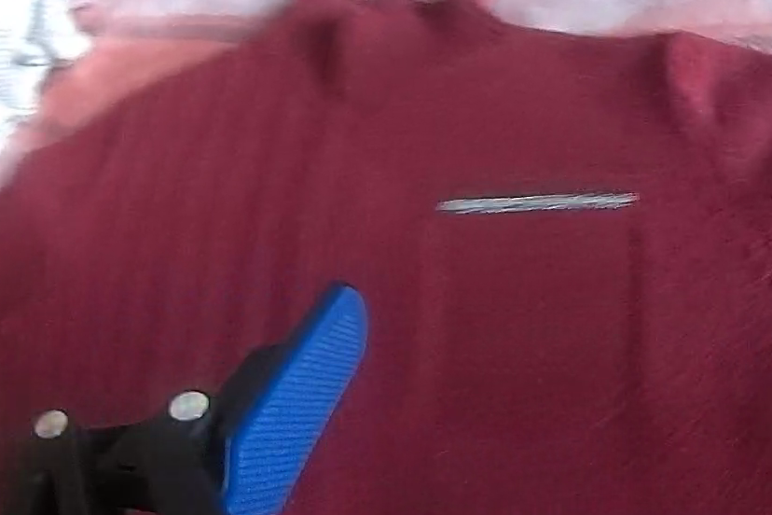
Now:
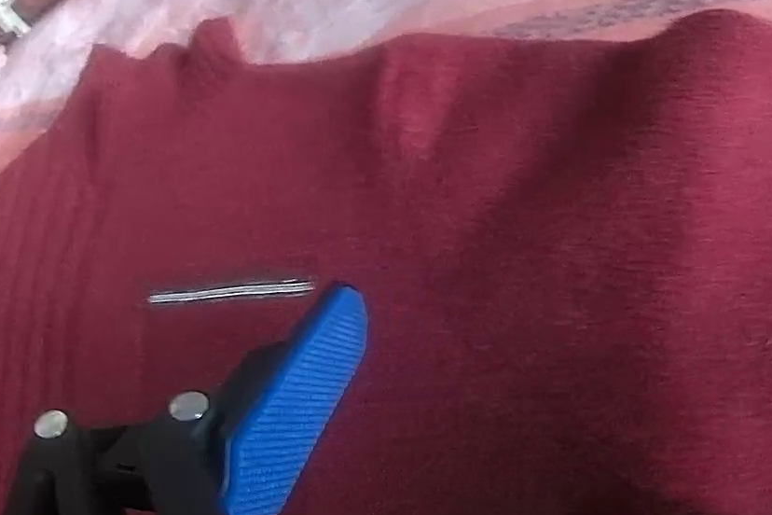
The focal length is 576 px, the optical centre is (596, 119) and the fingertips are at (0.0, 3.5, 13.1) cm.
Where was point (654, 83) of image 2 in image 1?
out of view
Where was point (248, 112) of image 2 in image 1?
[531, 65]
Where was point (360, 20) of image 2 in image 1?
[604, 9]
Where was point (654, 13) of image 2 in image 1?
out of view
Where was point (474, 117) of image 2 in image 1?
[741, 98]
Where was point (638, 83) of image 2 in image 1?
out of view
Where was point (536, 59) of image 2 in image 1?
out of view
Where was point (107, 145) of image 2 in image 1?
[352, 68]
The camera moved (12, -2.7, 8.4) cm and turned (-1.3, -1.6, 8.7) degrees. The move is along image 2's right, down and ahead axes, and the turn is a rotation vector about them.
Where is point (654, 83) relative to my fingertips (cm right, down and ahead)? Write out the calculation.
Same point in image 1: out of view, so can't triangulate
Depth by eye: about 18.7 cm
Right of the camera = (x - centre x) * depth / focal length = (654 - 596) * 18.7 / 576 = 1.9 cm
Down from the camera = (y - centre y) * depth / focal length = (83 - 119) * 18.7 / 576 = -1.2 cm
From the fingertips = (right, down, depth) - fingertips = (1.9, -1.2, 18.7) - (0.0, 3.5, 13.1) = (1.9, -4.7, 5.6) cm
Between the fingers? no
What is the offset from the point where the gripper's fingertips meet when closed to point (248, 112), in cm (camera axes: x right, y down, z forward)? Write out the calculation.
Same point in image 1: (531, 65)
Lens distortion: too large to triangulate
Depth by eye: about 21.5 cm
Right of the camera: about -15.0 cm
Down from the camera: about -0.3 cm
From the fingertips = (right, down, depth) - fingertips = (-15.0, -0.3, 21.5) - (0.0, 3.5, 13.1) = (-15.0, -3.8, 8.4) cm
Between the fingers? no
